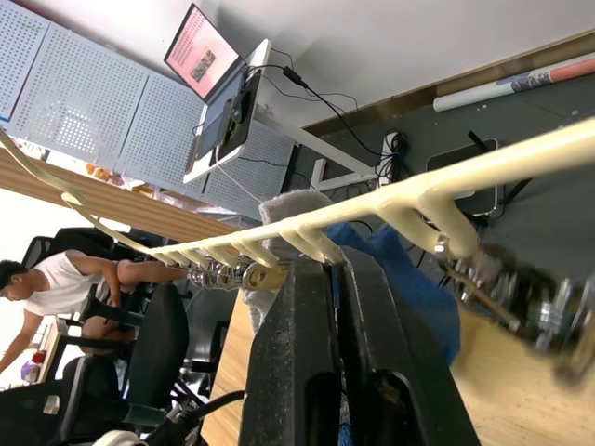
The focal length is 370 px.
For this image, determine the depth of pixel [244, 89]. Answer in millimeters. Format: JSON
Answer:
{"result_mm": 1154}
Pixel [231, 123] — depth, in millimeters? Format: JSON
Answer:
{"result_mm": 1145}
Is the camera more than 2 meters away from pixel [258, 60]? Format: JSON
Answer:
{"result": false}
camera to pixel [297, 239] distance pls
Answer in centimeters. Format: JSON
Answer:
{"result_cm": 9.2}
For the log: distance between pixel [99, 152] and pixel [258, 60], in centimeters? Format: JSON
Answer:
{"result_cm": 94.9}
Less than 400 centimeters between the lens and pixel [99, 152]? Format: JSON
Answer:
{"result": true}
